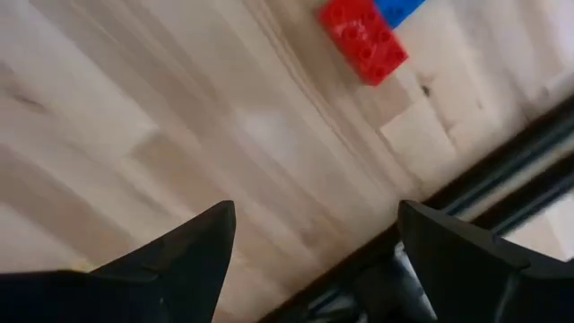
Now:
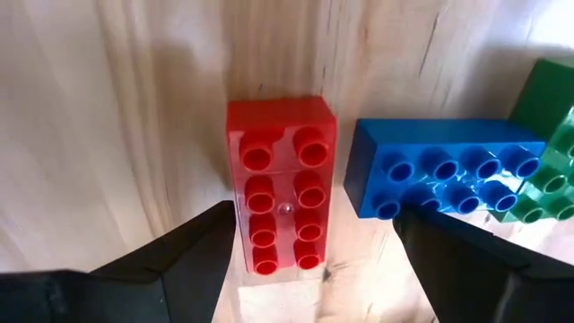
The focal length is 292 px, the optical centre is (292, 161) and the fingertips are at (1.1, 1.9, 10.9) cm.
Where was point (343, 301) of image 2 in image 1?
[455, 107]
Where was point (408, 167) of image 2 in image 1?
out of view
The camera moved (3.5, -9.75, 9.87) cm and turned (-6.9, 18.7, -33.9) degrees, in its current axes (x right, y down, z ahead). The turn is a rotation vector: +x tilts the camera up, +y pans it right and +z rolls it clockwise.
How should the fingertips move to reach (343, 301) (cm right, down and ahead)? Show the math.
In image 1: (455, 107)
Lens distortion: small
Without the rotation = (455, 107) rotated by (6.9, -18.7, 33.9) degrees = (363, 145)
Parallax in y = 145 − 301 = -156 px
Pixels from centre = 145 − 161 = -16 px
Depth = (focal length × move down − pixels from centre × move ahead) ÷ parallax = (292 × (-9.75) − (-16) × 9.87) ÷ (-156) = (-2847 − (-157.92)) ÷ (-156) = -2689.08 ÷ (-156) = 17.2 cm
Right of the camera = (x − centre x) × depth ÷ focal length = (343 − 292) × 17.2 ÷ 292 = 3.0 cm
Down from the camera = (y − centre y) × depth ÷ focal length = (301 − 161) × 17.2 ÷ 292 = 8.2 cm
Offset = (right, down, depth) − fingertips = (3.0, 8.2, 17.2) − (1.1, 1.9, 10.9) = (1.9, 6.3, 6.3) cm
Is that point where the fingertips would close? no
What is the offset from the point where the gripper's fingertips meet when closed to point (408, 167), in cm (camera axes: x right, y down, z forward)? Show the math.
In image 1: out of view, so can't triangulate
Depth by eye ≈ 9.3 cm
Right of the camera = (x − centre x) × depth ÷ focal length = (408 − 292) × 9.3 ÷ 292 = 3.7 cm
Down from the camera = (y − centre y) × depth ÷ focal length = (167 − 161) × 9.3 ÷ 292 = 0.2 cm
Offset = (right, down, depth) − fingertips = (3.7, 0.2, 9.3) − (1.1, 1.9, 10.9) = (2.6, -1.7, -1.6) cm
Is that point where the fingertips would close? no
